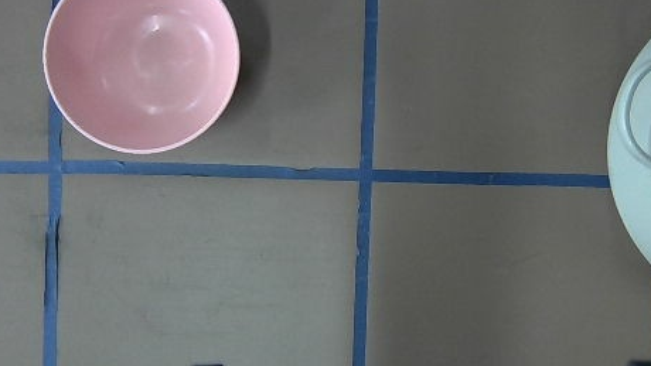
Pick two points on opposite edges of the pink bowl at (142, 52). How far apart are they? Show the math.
Physical span ≈ 13.2 cm
Opposite edges: (43, 56), (238, 56)
Span in pixels = 238 - 43 = 195 px
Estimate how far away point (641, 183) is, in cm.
43.6
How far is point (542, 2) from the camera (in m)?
0.513
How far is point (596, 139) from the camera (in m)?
0.516
